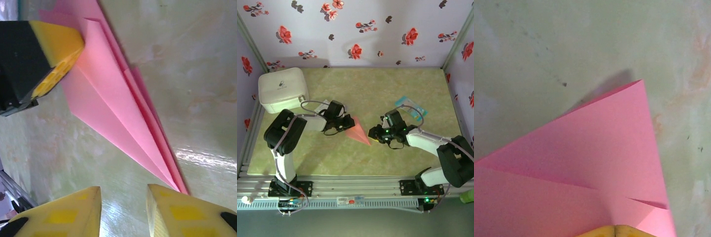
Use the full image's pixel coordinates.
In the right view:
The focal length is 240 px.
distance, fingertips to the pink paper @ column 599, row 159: 2.9 cm
